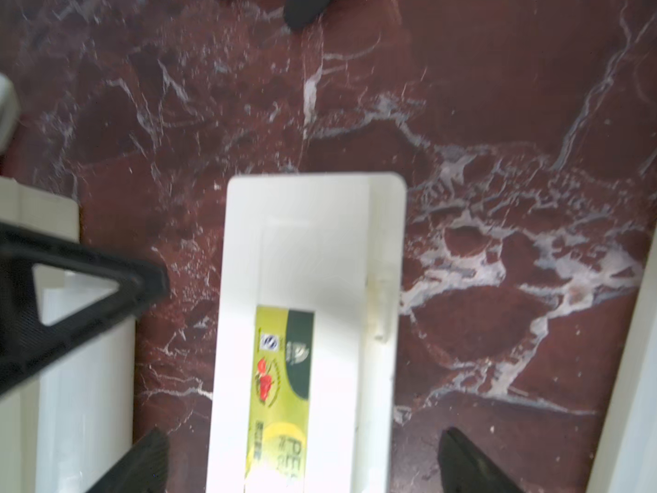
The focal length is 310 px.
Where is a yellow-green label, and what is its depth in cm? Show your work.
Position in the image: (282, 342)
Edge pixels: (249, 426), (307, 430)
Apparent size = sqrt((307 - 249)^2 + (430 - 426)^2) = 58 px
Physical size: about 3.0 cm
Depth = focal length * physical size / apparent size = 310 * 3.0 / 58 = 16.0 cm
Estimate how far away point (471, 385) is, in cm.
20.3
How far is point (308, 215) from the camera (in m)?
0.15
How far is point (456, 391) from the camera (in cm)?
20.6
